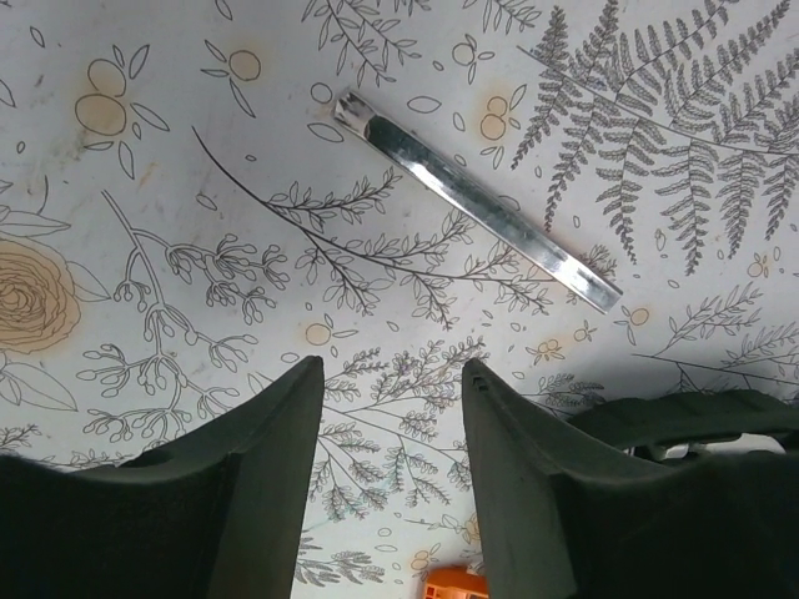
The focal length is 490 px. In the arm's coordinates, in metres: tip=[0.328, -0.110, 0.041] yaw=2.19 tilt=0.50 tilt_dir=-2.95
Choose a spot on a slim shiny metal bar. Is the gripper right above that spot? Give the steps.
Slim shiny metal bar: pixel (481, 206)
Spot straight below the gripper: (372, 320)
Offset right in the picture ≈ 0.038 m
Offset up in the picture ≈ 0.041 m
Picture right, in the arm's axes = (cos(yaw), sin(yaw)) = (cos(2.19), sin(2.19)) = (-0.580, 0.814)
Picture up, in the arm's axes = (-sin(yaw), cos(yaw)) = (-0.814, -0.580)
Move = offset right × picture right + offset up × picture up = 0.038 × (-0.580, 0.814) + 0.041 × (-0.814, -0.580) = (-0.055, 0.007) m
New position = tip + move = (0.328, -0.110) + (-0.055, 0.007) = (0.273, -0.103) m
Distance to move = √((-0.055)² + 0.007²) = 0.055 m
Lined up (within 0.02 m)? 0.055 ≥ 0.02, so no
